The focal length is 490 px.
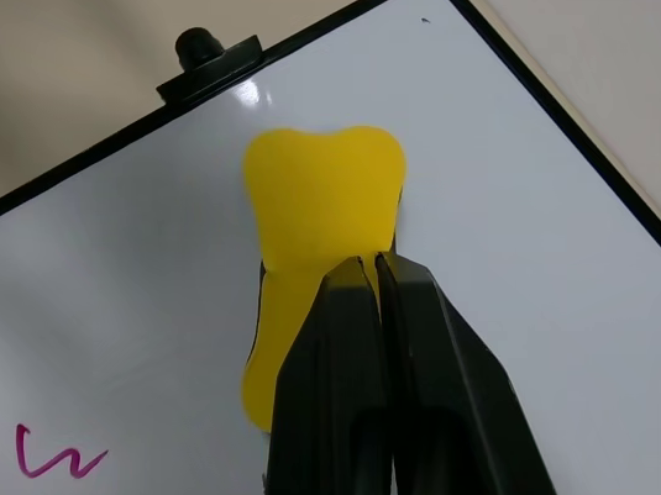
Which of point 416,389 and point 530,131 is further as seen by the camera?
point 530,131

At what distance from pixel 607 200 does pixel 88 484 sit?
15.0 cm

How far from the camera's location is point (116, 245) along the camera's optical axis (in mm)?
129

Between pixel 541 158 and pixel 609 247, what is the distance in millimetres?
29

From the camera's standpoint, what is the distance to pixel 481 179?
13.2 cm

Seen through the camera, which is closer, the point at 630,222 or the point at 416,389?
the point at 416,389

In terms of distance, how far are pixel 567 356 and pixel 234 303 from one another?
8.5 cm

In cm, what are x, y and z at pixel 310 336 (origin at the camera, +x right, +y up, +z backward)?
(-0.3, -1.3, -7.2)

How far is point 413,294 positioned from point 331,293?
13 millimetres

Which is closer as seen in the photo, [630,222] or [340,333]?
[340,333]

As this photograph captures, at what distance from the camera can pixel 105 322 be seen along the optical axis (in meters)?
0.12

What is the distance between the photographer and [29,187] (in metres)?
0.13

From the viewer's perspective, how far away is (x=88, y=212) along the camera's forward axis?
13.1 centimetres

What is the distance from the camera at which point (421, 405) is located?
0.06 metres

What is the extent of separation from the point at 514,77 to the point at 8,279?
0.15 m

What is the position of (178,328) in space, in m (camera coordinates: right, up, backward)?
(-0.039, -0.021, -0.125)

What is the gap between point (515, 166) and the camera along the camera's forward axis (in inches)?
5.20

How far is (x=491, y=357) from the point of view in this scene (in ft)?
0.23

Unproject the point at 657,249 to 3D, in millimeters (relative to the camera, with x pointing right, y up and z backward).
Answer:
(85, -1, -127)

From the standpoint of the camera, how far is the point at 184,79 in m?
0.14

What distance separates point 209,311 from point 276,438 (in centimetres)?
6.9
